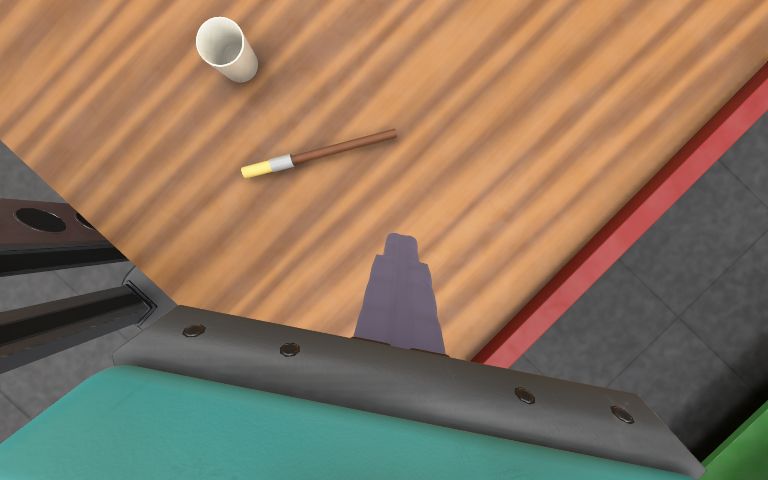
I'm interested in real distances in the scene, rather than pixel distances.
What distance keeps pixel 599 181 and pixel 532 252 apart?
137mm

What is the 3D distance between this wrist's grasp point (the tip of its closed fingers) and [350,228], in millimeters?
208

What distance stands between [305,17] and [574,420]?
50.8 cm

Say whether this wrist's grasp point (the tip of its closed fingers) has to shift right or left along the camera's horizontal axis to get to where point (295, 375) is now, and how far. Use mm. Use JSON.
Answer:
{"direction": "left", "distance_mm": 31}

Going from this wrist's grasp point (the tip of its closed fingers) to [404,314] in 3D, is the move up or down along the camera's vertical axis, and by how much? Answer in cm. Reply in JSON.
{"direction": "down", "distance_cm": 2.2}

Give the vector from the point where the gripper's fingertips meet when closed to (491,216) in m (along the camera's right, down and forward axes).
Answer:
(0.142, -0.041, 0.195)

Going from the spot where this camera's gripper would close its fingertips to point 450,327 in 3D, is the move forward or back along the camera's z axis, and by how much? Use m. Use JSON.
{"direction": "forward", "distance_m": 0.202}

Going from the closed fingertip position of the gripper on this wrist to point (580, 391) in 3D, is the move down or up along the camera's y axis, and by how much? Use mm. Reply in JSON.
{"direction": "down", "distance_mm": 32}

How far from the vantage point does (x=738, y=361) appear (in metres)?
1.256

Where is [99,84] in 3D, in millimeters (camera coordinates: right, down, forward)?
(-407, -223, 403)

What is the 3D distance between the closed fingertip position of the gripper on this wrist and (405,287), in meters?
0.078

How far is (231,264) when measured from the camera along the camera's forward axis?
0.411 meters

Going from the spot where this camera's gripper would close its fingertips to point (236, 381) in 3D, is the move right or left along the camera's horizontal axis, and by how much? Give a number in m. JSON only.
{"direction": "left", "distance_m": 0.043}

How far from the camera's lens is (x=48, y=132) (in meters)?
0.407

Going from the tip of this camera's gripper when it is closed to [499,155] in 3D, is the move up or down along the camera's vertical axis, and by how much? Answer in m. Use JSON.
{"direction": "up", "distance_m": 0.127}

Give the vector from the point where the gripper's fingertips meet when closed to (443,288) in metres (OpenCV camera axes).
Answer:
(0.075, 0.063, 0.200)

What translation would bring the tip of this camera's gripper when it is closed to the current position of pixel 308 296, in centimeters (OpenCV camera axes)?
(-12.2, 7.6, 20.3)

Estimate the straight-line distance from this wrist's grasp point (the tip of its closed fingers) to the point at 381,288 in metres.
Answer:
0.085

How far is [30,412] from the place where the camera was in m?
1.314

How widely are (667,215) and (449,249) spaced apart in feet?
4.667
